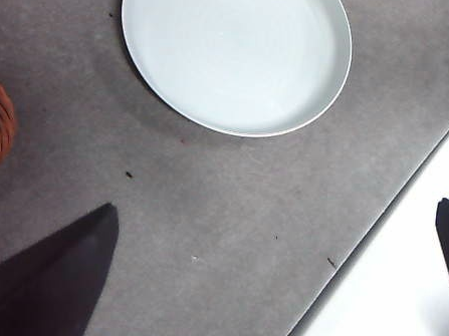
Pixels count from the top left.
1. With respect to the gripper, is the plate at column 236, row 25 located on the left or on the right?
Left.
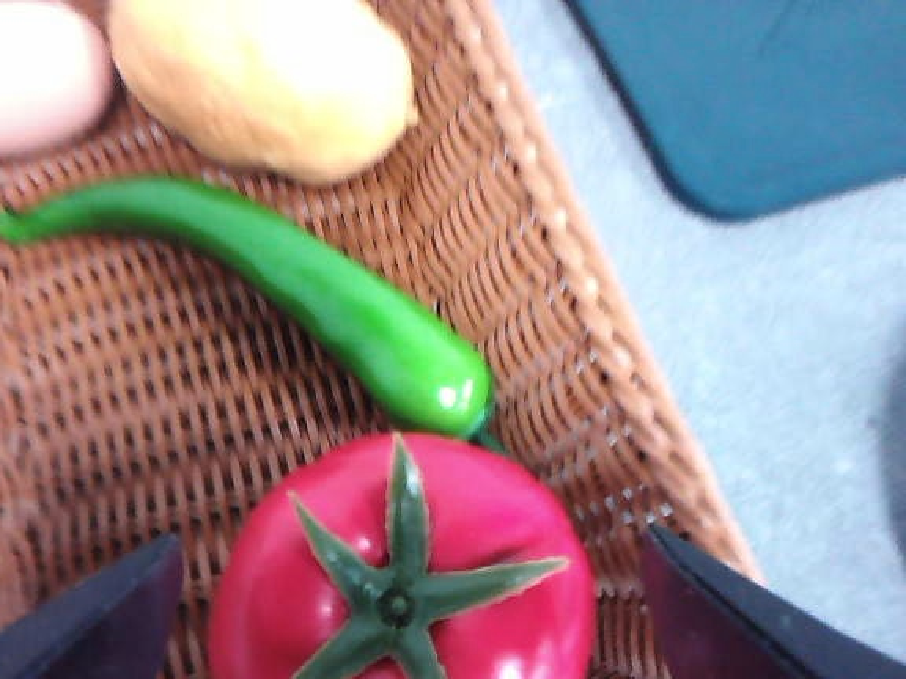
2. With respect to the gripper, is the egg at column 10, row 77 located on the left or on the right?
Left.
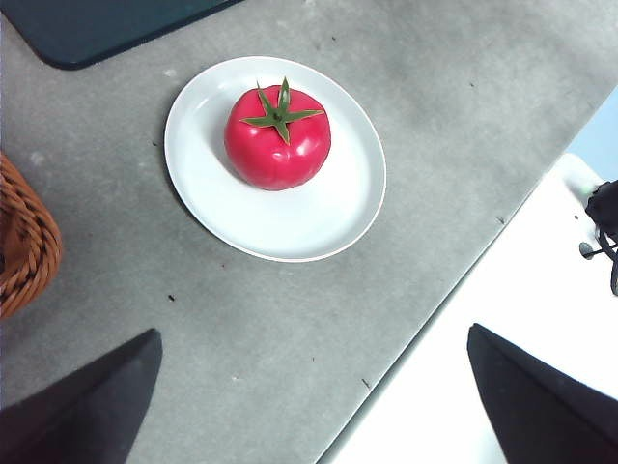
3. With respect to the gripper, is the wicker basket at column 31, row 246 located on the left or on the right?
Left.
